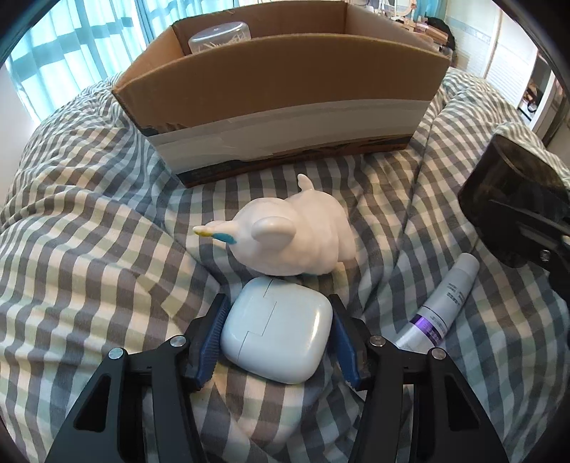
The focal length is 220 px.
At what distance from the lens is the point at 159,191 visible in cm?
15.6

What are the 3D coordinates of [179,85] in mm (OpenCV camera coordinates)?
(-50, -80, 81)

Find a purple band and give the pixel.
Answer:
[427, 330]

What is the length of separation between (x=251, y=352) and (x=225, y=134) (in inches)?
4.81

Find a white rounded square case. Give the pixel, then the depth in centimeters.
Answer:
(278, 338), 9.0 centimeters

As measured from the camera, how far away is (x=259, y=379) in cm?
9.3

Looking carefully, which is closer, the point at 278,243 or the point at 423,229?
the point at 278,243

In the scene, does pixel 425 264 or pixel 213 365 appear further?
pixel 425 264

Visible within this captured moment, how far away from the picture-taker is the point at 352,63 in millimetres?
84

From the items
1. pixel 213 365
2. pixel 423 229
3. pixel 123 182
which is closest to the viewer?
pixel 213 365

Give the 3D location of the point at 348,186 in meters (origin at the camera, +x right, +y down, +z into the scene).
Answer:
(0.060, -0.048, 0.170)

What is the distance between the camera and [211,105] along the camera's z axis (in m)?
0.099

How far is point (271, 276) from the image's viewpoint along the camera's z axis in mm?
110

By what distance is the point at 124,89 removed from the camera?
71 millimetres

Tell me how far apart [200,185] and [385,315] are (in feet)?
0.537

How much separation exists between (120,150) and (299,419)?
0.921 ft

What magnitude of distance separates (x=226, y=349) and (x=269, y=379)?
0.028 meters

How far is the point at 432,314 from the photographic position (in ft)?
0.324

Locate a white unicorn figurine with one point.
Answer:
(295, 238)

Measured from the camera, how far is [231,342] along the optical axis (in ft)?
0.295
